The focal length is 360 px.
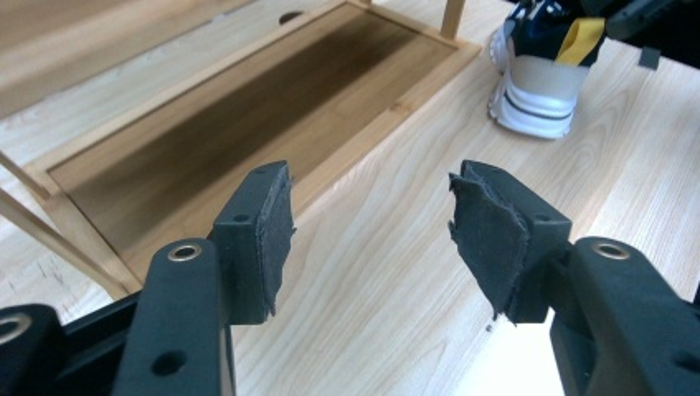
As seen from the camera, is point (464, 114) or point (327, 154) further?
point (464, 114)

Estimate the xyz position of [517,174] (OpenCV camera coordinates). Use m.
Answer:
(0.160, -0.022, 0.338)

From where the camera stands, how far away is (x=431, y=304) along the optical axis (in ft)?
0.867

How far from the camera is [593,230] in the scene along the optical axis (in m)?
0.302

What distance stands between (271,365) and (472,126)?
0.295 meters

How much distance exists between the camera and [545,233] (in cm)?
7.7

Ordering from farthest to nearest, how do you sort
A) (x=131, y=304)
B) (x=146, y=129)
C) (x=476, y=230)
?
(x=146, y=129)
(x=476, y=230)
(x=131, y=304)

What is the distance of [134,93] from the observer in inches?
15.84

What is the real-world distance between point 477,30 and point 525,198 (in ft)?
1.566

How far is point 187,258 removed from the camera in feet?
0.238

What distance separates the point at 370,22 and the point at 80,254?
1.407ft

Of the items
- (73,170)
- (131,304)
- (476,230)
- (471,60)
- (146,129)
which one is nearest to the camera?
(131,304)

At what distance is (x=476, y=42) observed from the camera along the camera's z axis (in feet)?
1.532

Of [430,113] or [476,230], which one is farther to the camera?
[430,113]

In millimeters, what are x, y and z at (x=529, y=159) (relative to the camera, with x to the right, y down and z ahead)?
(177, -37, 349)

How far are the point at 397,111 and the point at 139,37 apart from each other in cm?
27.3

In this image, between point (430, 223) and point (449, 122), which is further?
point (449, 122)

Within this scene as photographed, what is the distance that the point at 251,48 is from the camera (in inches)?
17.45

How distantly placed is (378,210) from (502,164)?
0.440ft

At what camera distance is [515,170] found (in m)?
0.340

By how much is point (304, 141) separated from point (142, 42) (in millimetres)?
220

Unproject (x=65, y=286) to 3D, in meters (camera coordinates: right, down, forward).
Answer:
(-0.215, 0.068, 0.269)

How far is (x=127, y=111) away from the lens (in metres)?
0.376
